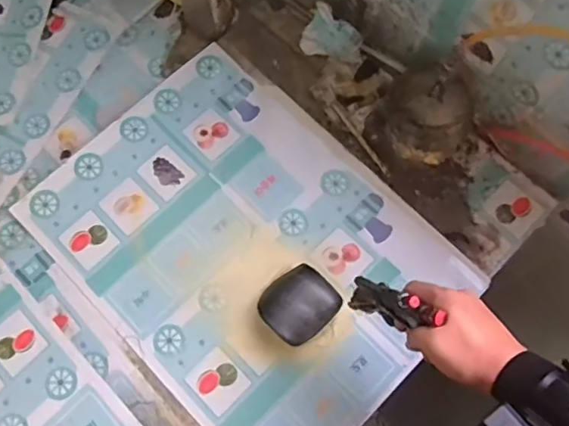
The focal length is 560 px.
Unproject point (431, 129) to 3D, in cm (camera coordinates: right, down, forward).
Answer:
(18.3, -10.4, 70.3)

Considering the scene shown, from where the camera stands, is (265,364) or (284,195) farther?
(284,195)

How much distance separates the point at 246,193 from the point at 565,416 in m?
0.486

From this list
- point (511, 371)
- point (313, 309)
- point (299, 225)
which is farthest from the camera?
point (299, 225)

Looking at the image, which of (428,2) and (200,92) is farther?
(200,92)

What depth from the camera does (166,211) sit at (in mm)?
787

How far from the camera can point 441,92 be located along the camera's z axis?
0.690 meters

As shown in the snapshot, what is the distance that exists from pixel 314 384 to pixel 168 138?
40.3cm

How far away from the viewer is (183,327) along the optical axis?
2.419 feet

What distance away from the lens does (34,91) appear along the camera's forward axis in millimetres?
850

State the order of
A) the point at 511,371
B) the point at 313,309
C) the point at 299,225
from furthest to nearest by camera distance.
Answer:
the point at 299,225
the point at 313,309
the point at 511,371

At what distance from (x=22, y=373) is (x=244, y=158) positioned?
1.365 ft

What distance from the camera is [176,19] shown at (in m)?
0.904

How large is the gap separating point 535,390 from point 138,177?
56.8 cm

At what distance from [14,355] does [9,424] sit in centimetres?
8.5

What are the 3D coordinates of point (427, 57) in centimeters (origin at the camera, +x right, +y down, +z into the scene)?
(20.7, -22.4, 81.9)

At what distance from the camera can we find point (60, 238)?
2.519ft

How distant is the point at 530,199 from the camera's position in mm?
801

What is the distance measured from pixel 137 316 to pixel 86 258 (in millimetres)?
111

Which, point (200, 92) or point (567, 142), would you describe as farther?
point (200, 92)

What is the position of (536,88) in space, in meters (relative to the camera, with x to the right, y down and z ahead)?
(0.312, -0.155, 0.706)

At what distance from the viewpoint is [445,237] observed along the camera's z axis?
0.778m

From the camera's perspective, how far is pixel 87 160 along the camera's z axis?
806mm
